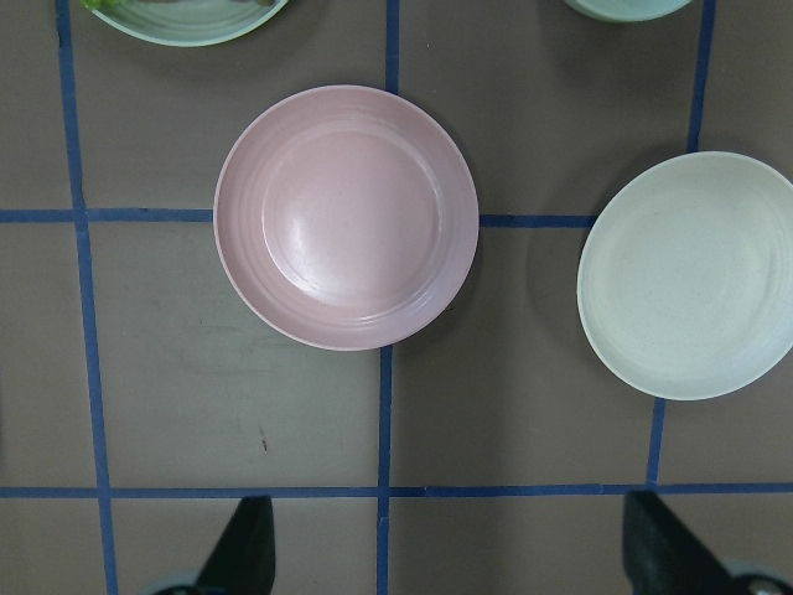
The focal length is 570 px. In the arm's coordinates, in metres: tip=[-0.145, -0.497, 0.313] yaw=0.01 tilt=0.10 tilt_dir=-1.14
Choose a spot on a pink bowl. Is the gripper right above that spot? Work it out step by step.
Pink bowl: pixel (348, 213)
Going straight down, the gripper lands at: (399, 295)
Offset right in the image ≈ -0.039 m
Offset up in the image ≈ 0.066 m
Image right, in the arm's axes = (cos(yaw), sin(yaw)) = (cos(0.01), sin(0.01)) = (1.000, 0.010)
Image up, in the arm's axes = (-sin(yaw), cos(yaw)) = (-0.010, 1.000)
Move = offset right * image right + offset up * image up = -0.039 * (1.000, 0.010) + 0.066 * (-0.010, 1.000) = (-0.040, 0.066) m
New position = tip + move = (-0.145, -0.497) + (-0.040, 0.066) = (-0.185, -0.431) m
Distance to move = sqrt((-0.040)^2 + 0.066^2) = 0.077 m
Lined up (within 0.02 m)? 0.077 >= 0.02, so no
